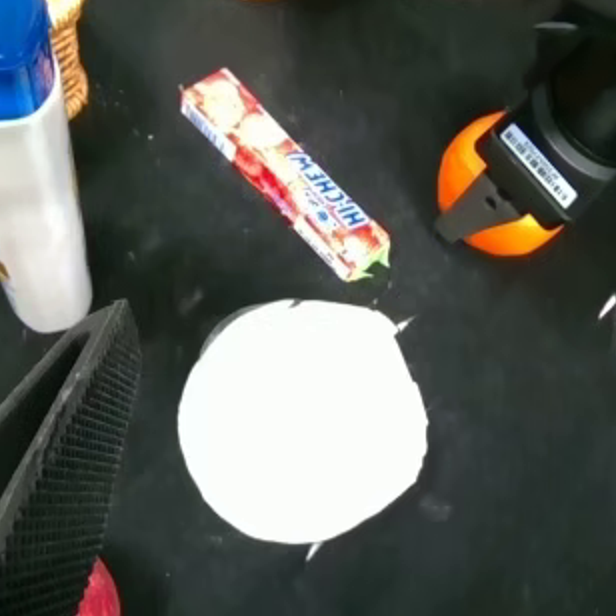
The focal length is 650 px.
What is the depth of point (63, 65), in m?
0.293
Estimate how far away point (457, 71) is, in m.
0.400
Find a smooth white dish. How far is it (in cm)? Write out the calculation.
Location: (303, 419)
Edge pixels: (261, 304), (338, 534)
Apparent span = sqrt((338 - 261)**2 + (534 - 304)**2) = 243 px
Physical span ~ 10.1 cm
Distance = focal length * physical span / apparent span = 650 * 10.1 / 243 = 27.0 cm
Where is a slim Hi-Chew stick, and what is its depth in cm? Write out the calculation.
Location: (287, 175)
Edge pixels: (197, 82), (373, 266)
Apparent span = sqrt((373 - 197)**2 + (266 - 82)**2) = 255 px
Physical span ~ 13.0 cm
Distance = focal length * physical span / apparent span = 650 * 13.0 / 255 = 33.1 cm
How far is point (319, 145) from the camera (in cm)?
35.3
